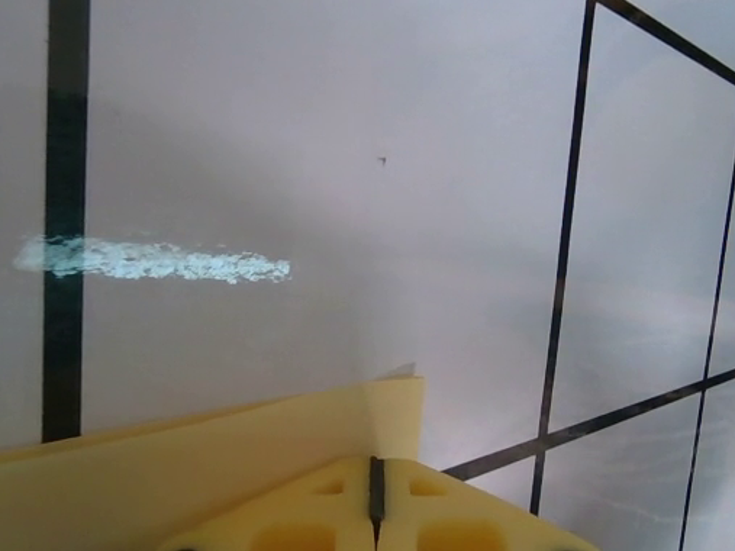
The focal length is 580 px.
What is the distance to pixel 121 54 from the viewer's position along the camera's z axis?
0.206 feet

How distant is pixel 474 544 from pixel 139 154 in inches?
2.45

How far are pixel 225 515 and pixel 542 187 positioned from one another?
0.280 feet

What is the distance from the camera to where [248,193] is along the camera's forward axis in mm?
75

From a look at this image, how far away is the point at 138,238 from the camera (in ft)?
0.219

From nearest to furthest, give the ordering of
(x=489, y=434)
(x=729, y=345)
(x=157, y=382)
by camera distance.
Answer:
1. (x=157, y=382)
2. (x=489, y=434)
3. (x=729, y=345)

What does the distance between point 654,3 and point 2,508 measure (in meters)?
0.162

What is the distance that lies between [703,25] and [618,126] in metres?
0.054

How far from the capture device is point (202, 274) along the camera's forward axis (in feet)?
0.237

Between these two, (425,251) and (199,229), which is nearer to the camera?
(199,229)

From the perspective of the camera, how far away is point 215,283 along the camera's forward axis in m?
0.074

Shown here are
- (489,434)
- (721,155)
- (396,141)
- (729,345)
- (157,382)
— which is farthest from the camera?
(729,345)

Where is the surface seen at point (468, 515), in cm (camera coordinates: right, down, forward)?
(1.3, 3.0, 7.2)

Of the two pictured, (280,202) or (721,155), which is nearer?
(280,202)

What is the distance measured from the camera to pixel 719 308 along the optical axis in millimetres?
195

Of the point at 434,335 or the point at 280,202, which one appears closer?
the point at 280,202

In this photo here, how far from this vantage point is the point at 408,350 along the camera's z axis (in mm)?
98

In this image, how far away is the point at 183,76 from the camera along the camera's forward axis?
68 millimetres

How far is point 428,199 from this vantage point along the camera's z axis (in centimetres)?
9.7

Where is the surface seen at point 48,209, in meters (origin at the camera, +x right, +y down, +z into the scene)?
(-0.034, -0.007, 0.060)

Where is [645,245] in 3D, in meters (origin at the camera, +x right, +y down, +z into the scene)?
(0.074, -0.008, 0.152)

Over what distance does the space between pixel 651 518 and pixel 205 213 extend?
0.176m

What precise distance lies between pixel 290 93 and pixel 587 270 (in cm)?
8.7
